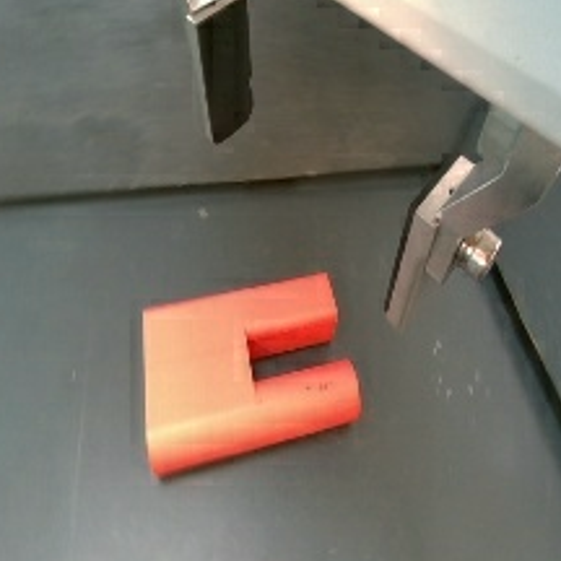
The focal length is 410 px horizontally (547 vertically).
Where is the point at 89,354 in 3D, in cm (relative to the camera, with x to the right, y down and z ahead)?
(-10.5, 3.0, 22.4)

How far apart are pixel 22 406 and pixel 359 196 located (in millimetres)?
227

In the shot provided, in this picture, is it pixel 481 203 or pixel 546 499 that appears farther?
pixel 546 499

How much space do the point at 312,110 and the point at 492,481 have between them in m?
0.201

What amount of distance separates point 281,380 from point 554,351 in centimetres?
15.3

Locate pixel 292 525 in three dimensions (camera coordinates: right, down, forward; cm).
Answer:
(0.6, 8.5, 18.8)

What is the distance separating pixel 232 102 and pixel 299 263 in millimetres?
119

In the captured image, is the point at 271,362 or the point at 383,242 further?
the point at 383,242

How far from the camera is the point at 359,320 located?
242mm

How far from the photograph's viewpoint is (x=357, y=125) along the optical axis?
0.937 ft

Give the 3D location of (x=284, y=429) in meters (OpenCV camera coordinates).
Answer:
(0.002, 0.053, 0.191)

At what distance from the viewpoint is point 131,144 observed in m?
0.268

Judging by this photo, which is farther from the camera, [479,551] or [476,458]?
[476,458]

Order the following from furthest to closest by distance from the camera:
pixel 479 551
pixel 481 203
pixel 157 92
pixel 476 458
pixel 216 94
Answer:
pixel 157 92 > pixel 476 458 > pixel 479 551 > pixel 216 94 > pixel 481 203

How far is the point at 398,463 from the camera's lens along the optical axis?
20.3cm

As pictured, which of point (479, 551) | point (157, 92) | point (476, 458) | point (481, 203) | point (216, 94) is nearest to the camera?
point (481, 203)

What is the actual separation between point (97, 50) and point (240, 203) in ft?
0.378

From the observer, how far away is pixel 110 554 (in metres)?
0.179

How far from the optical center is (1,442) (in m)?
0.200

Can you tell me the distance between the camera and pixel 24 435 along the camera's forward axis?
0.662ft

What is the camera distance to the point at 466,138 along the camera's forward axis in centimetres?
29.5

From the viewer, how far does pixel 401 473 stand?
0.658ft

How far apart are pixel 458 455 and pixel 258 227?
15.7 centimetres
